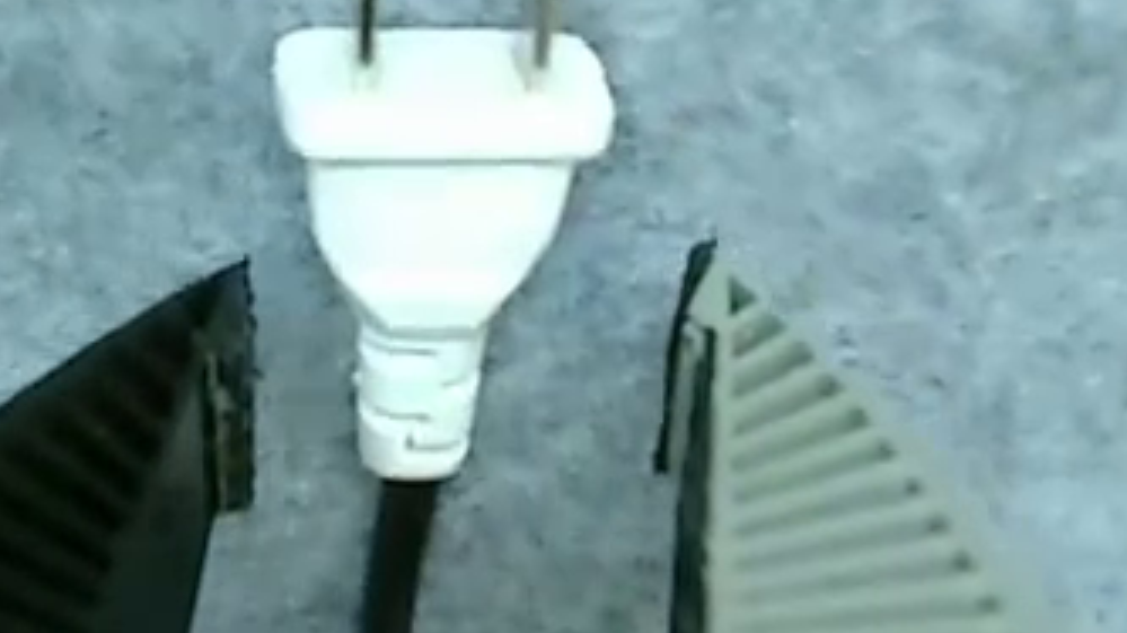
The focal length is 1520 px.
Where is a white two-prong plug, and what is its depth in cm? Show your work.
Pixel: (441, 140)
Edge pixels: (313, 211), (606, 141)
Size in pixels = √((606 - 313)² + (211 - 141)²) = 301 px
True size ≈ 2.3 cm
Depth = focal length · true size / size in pixels = 1520 · 2.3 / 301 = 11.6 cm
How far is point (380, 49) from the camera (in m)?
0.114
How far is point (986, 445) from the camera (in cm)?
13.6
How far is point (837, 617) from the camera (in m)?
0.087
